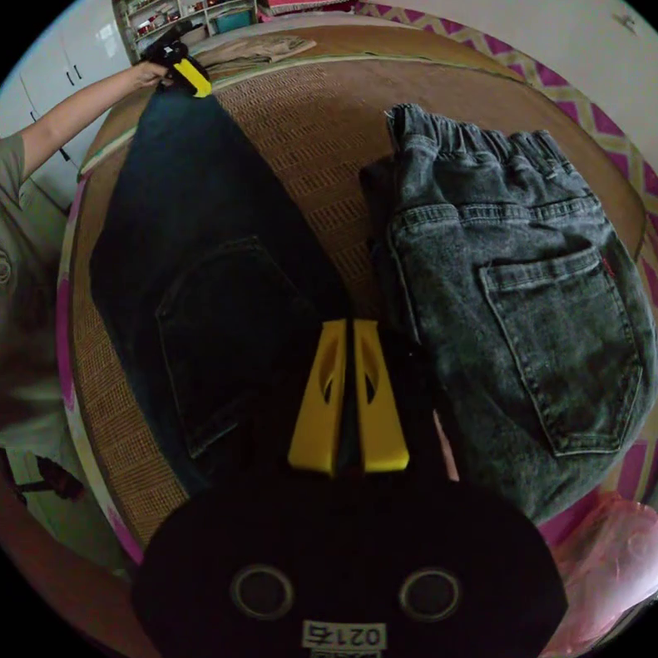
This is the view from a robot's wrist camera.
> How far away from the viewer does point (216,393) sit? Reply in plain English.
I'd estimate 233 mm.
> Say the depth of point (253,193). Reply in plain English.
309 mm or so.
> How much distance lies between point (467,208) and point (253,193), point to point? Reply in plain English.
Close to 290 mm.
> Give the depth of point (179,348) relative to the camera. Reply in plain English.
Roughly 250 mm.
